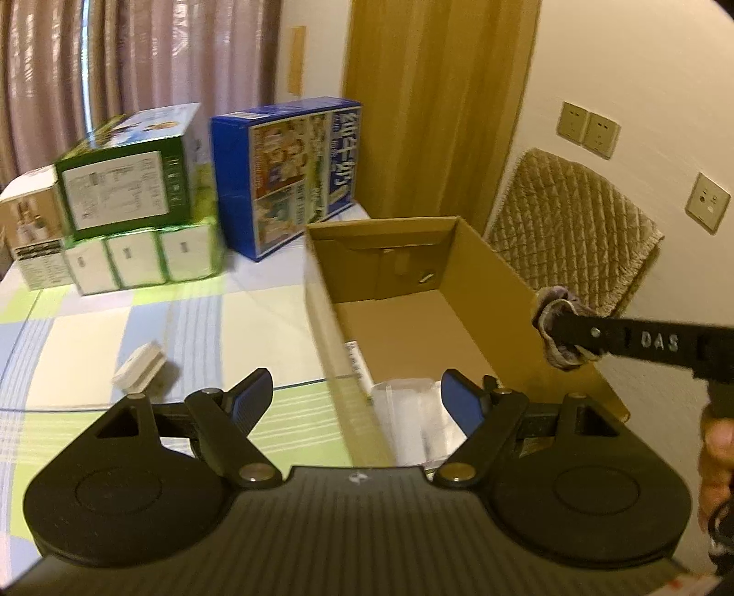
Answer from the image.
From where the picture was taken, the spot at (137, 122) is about 41.5 cm away.
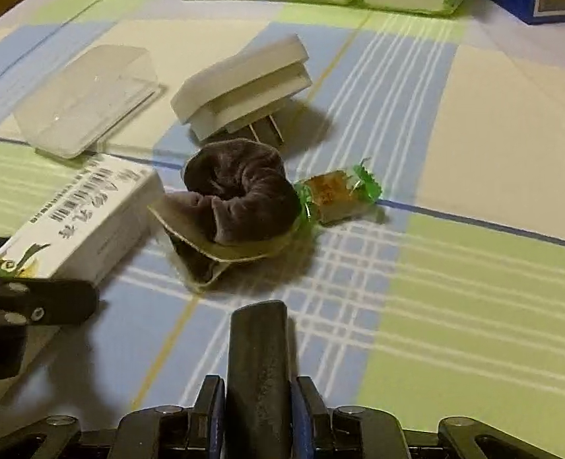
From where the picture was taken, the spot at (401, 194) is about 23.3 cm away.
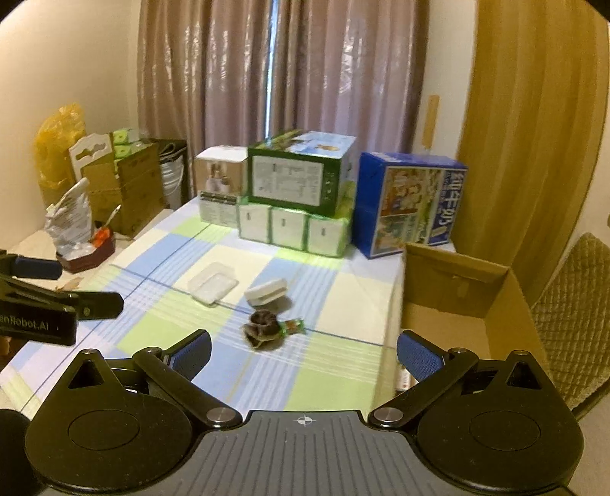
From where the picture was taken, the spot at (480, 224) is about 72.5 cm away.
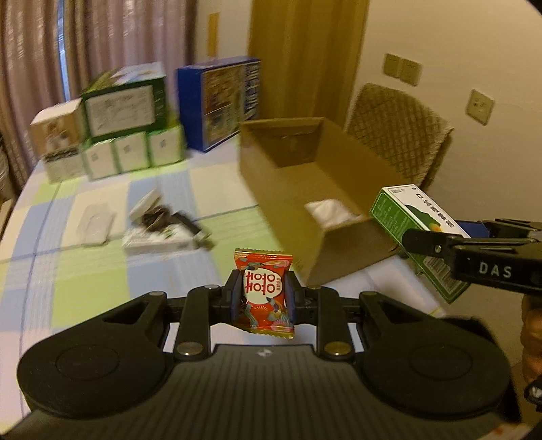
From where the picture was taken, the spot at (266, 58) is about 73.8 cm away.
